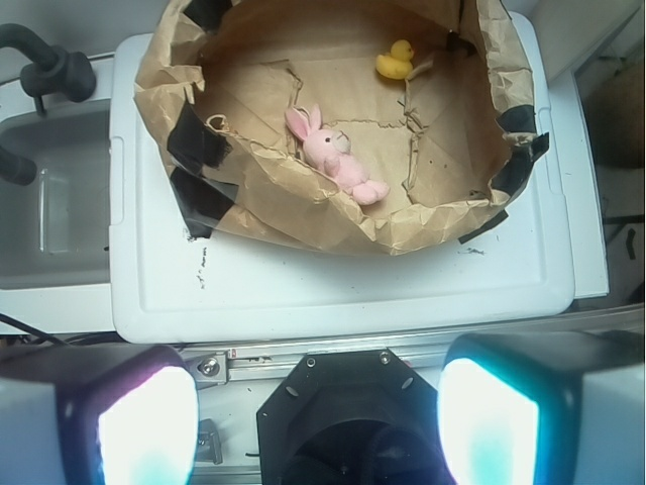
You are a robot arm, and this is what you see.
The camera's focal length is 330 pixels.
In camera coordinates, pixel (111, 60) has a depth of 31 centimeters.
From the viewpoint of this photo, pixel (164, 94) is 19 centimeters away.
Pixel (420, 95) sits 30 centimeters from the camera.
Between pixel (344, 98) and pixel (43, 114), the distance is 30 centimeters.
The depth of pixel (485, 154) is 28 centimeters.
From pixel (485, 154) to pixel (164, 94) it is 25 centimeters.
